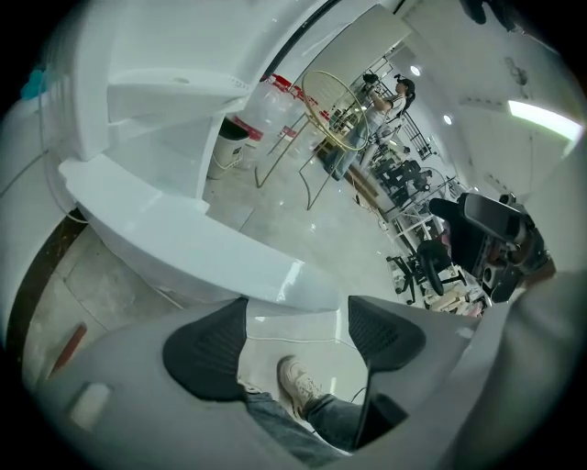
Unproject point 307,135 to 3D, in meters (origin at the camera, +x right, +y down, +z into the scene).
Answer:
(0.113, -0.886, 1.106)

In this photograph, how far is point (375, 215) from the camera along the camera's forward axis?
2.235 meters

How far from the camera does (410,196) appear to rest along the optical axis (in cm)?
290.7

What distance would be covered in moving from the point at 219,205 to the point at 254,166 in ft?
1.278

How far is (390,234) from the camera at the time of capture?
2.342 m

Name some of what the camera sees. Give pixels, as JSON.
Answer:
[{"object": "open door", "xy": [183, 243]}]

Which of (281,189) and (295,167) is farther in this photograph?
(295,167)

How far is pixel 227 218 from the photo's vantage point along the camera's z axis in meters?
0.552

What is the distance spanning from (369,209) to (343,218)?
1194mm

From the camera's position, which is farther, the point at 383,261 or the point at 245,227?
the point at 383,261

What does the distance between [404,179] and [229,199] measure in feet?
13.672

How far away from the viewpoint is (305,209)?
94.2 cm

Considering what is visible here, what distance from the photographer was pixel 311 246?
2.580ft

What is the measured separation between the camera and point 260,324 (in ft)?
1.387

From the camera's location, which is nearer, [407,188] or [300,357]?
[300,357]

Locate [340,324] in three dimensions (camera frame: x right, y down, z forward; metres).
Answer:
(0.233, 0.469, 0.617)

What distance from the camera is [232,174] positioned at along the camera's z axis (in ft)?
2.248

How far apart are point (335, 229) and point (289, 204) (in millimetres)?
431
